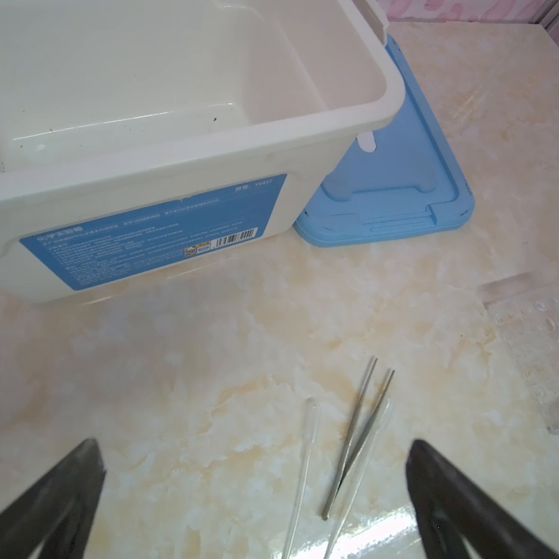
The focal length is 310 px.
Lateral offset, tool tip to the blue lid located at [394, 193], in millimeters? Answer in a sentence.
For the fingers to line up with the blue lid located at [394, 193], the hand should shift 178 mm right.

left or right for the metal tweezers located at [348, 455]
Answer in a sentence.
With respect to the fingers, the metal tweezers located at [348, 455] is located on the right.

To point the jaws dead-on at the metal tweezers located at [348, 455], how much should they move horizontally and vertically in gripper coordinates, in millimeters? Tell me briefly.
Move the gripper 89 mm right and 171 mm down.

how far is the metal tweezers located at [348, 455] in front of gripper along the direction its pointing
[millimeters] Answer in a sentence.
Projected onto the approach axis, the distance from the fingertips to the metal tweezers located at [348, 455] comes to 122 mm.

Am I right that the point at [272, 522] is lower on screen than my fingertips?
Yes.

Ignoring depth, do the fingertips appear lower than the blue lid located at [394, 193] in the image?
Yes.

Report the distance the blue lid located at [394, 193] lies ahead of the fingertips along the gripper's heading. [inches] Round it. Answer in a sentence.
In the gripper's forward direction, the gap from the tips to the blue lid located at [394, 193] measures 13 in.

